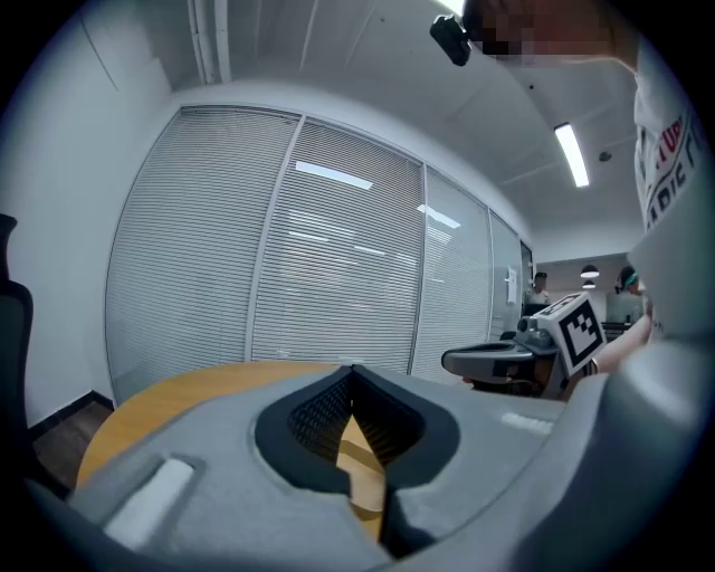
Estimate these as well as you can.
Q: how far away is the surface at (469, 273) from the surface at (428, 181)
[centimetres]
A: 96.0 cm
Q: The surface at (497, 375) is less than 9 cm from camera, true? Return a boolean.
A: false
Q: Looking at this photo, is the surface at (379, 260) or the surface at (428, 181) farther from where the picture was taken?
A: I'd go with the surface at (428, 181).
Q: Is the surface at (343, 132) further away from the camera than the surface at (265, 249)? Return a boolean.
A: true
